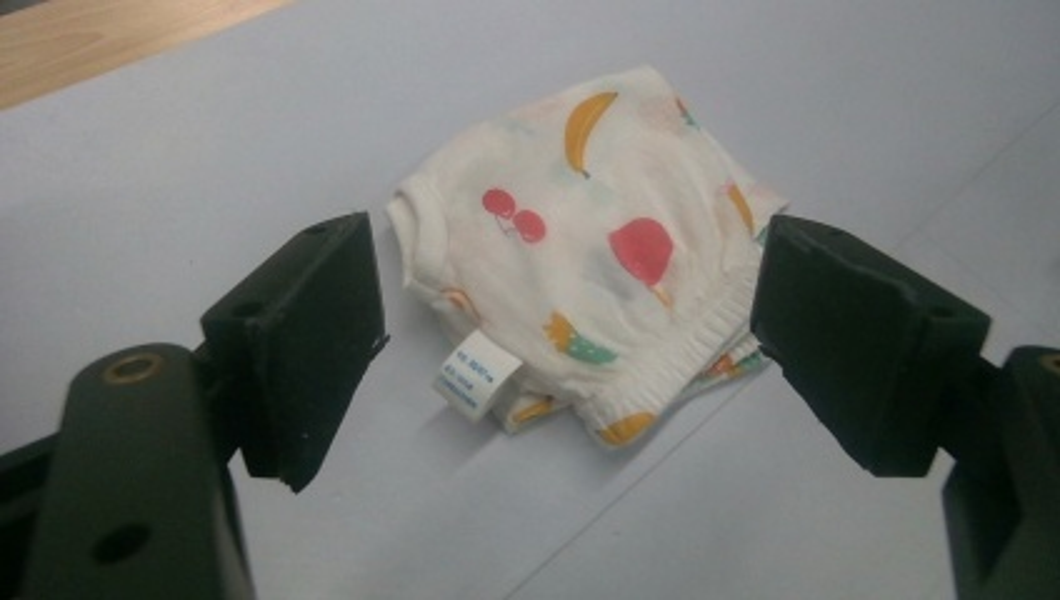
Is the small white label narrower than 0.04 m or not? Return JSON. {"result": true}
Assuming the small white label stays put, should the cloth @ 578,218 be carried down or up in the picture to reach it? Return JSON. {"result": "down"}
